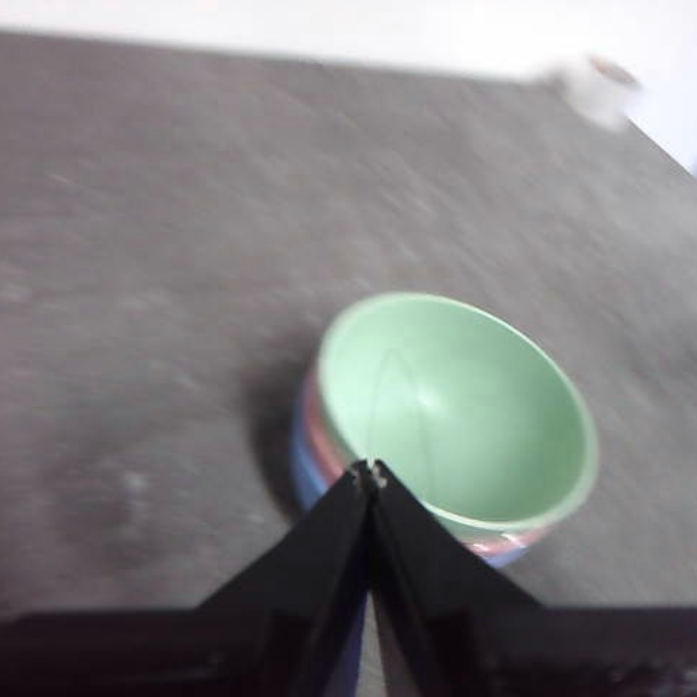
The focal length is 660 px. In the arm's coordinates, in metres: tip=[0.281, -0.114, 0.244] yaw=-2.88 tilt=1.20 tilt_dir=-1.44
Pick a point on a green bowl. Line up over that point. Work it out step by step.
Green bowl: pixel (461, 407)
Going straight down, the gripper lands: below the picture
Offset right in the picture ~ 0.123 m
Offset up in the picture ~ 0.207 m
Picture right, in the arm's axes = (cos(yaw), sin(yaw)) = (cos(-2.88), sin(-2.88)) = (-0.966, -0.259)
Picture up, in the arm's axes = (-sin(yaw), cos(yaw)) = (0.259, -0.966)
Move = offset right * picture right + offset up * picture up = 0.123 * (-0.966, -0.259) + 0.207 * (0.259, -0.966) = (-0.065, -0.232) m
New position = tip + move = (0.281, -0.114) + (-0.065, -0.232) = (0.216, -0.346) m
Distance to move = sqrt((-0.065)**2 + (-0.232)**2) = 0.241 m
Lined up to begin with (within 0.02 m)? 0.241 >= 0.02, so no
